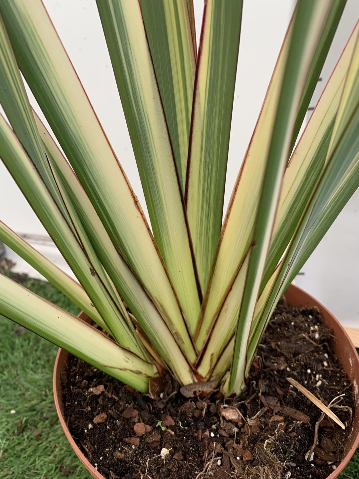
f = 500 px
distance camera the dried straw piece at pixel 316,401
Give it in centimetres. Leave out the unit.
39.7
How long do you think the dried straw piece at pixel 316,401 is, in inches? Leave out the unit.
2.4
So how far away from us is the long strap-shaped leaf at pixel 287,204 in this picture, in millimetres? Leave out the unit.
314
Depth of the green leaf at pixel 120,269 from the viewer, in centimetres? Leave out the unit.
34.2
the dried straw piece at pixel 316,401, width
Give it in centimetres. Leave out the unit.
0.5
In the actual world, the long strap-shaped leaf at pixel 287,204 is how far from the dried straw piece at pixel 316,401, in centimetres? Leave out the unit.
17.7
